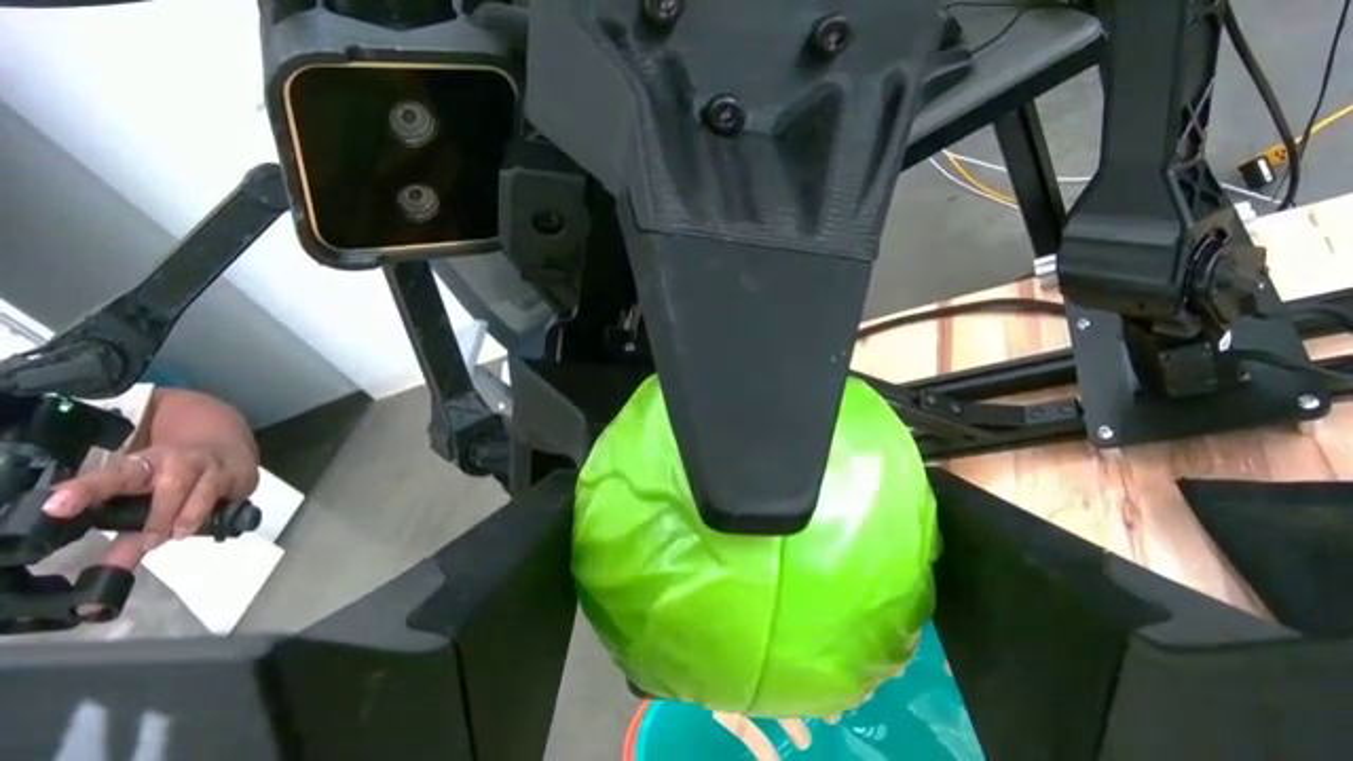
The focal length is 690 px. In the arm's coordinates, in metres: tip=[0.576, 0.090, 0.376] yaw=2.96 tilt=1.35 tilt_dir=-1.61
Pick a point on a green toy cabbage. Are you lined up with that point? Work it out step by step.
Green toy cabbage: pixel (753, 624)
Spot straight below the gripper: (754, 498)
Gap right in the image ~ 0.001 m
Gap up in the image ~ -0.028 m
Image right, in the arm's axes = (cos(yaw), sin(yaw)) = (cos(2.96), sin(2.96)) = (-0.984, 0.181)
Image up, in the arm's axes = (-sin(yaw), cos(yaw)) = (-0.181, -0.984)
Move = gap right * image right + gap up * image up = 0.001 * (-0.984, 0.181) + (-0.028) * (-0.181, -0.984) = (0.004, 0.028) m
New position = tip + move = (0.576, 0.090) + (0.004, 0.028) = (0.580, 0.118) m
Length of the move = sqrt(0.004**2 + 0.028**2) = 0.028 m
Lined up (within 0.02 m)? 0.028 >= 0.02, so no
